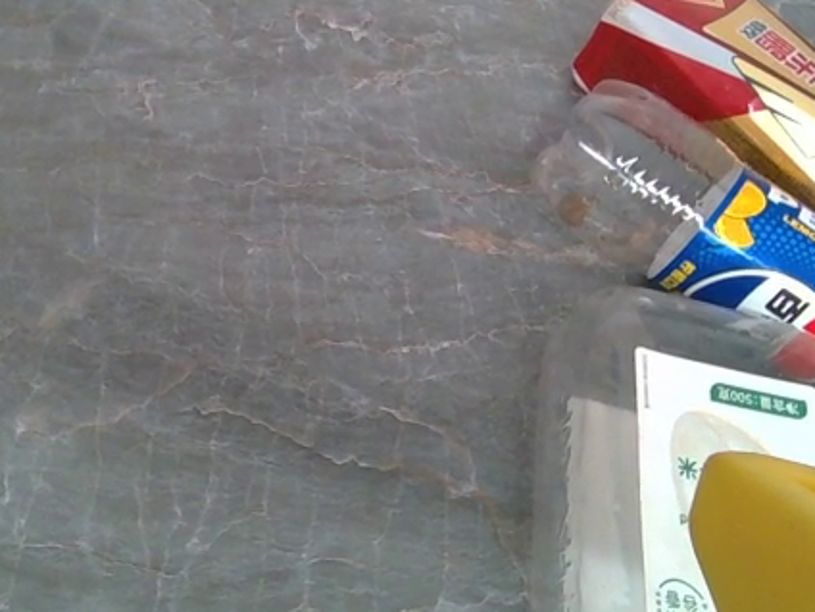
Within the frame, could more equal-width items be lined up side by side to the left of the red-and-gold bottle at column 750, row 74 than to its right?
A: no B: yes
B
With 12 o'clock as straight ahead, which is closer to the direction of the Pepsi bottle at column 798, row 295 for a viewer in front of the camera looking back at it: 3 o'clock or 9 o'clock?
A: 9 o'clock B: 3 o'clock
A
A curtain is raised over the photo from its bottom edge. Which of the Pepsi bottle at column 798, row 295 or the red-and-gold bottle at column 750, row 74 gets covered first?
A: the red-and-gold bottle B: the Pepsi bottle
B
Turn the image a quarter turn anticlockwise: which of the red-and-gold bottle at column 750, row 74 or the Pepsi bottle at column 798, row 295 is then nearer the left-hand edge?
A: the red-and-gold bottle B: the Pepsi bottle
A
